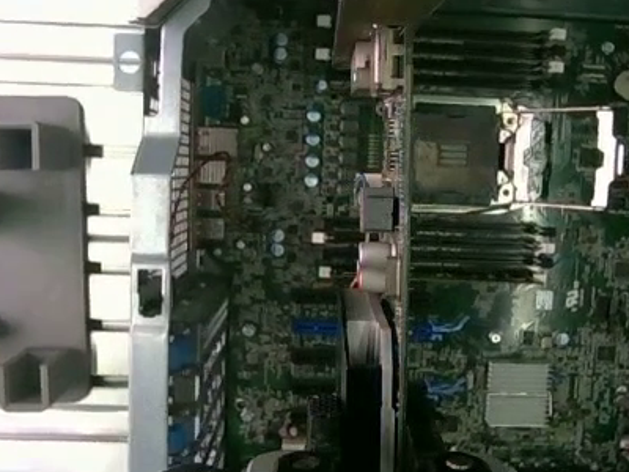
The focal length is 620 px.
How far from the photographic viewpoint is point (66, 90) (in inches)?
16.47

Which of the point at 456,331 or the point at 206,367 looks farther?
the point at 456,331

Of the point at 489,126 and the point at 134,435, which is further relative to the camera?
the point at 489,126

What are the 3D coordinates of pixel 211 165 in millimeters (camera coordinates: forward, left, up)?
(375, 62, 42)

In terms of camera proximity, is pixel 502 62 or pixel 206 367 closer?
pixel 206 367

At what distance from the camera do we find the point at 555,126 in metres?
0.395

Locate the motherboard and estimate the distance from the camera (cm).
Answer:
[266,156], 40.2 cm

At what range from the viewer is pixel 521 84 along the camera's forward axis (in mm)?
393

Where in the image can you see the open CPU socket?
(463, 148)

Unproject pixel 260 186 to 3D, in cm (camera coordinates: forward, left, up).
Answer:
(40.2, 3.5, 3.2)

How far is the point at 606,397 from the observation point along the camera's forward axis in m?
0.417

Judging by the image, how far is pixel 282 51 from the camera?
387 mm

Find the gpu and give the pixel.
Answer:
(373, 361)

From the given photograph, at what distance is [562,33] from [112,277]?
33.5cm

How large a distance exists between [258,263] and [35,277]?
6.05 inches

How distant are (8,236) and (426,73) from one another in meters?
0.299

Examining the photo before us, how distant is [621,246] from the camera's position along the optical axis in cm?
40.6

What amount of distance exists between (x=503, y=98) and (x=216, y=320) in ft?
0.749

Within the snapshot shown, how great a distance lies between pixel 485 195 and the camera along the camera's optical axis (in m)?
0.401

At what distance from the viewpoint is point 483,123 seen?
1.301 ft
